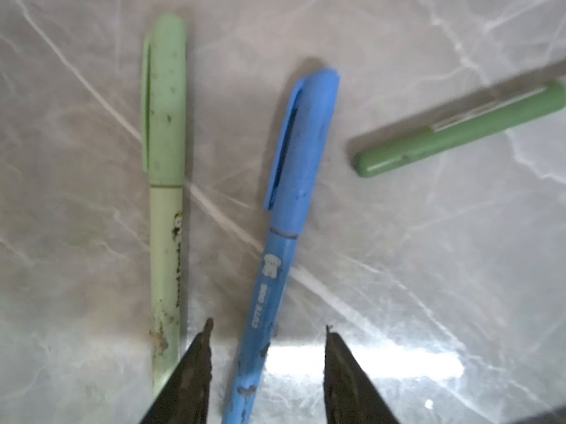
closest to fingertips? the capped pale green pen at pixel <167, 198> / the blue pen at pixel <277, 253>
the blue pen

